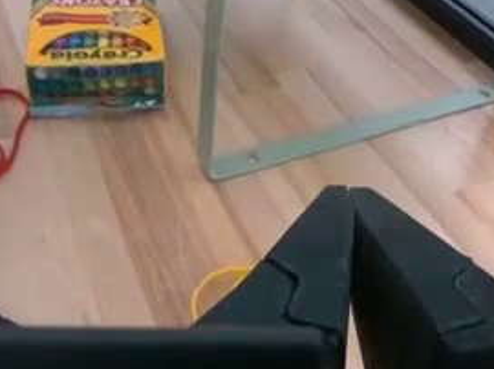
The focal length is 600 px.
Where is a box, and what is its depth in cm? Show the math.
Pixel: (96, 70)
Opposite edges: (28, 46), (163, 46)
Size in the image = 163 - 28 = 135 px
True size ≈ 7.2 cm
Depth = focal length · true size / size in the image = 600 · 7.2 / 135 = 32.0 cm
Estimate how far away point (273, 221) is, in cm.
28.5
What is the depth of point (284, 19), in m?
0.437
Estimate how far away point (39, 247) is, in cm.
25.3
